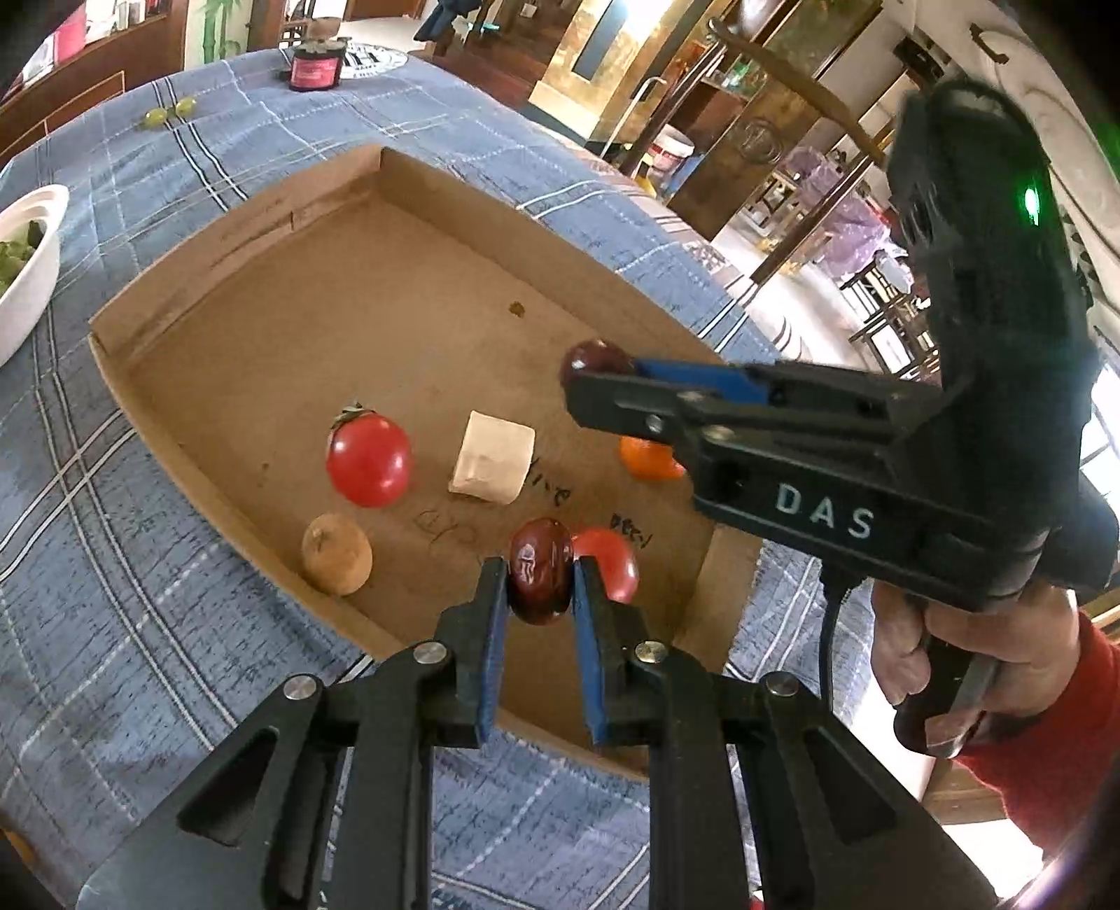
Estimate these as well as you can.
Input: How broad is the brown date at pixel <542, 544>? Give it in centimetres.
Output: 1.7 centimetres
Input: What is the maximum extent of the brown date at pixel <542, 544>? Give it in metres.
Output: 0.030 metres
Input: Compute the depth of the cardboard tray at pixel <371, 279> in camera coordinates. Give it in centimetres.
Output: 20.4 centimetres
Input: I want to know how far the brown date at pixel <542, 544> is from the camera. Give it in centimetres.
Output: 11.7 centimetres
